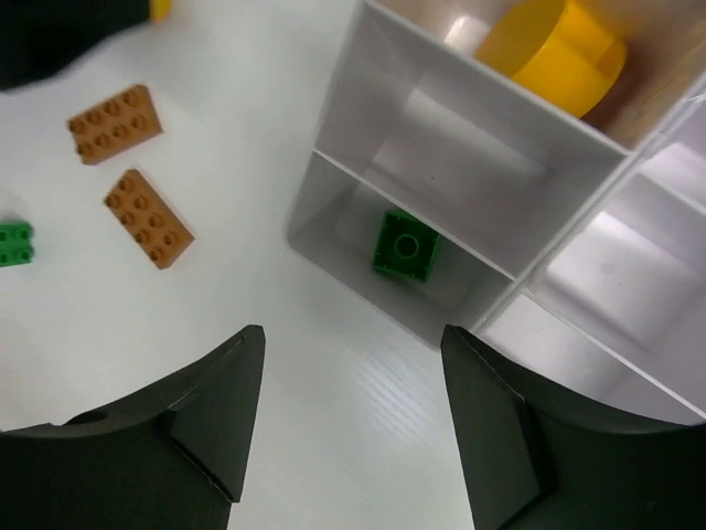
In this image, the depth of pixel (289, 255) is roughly 10.9 in.
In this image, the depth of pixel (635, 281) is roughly 9.0 in.
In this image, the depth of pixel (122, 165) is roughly 11.7 in.
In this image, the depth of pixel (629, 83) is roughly 6.3 in.
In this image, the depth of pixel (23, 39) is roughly 5.7 in.
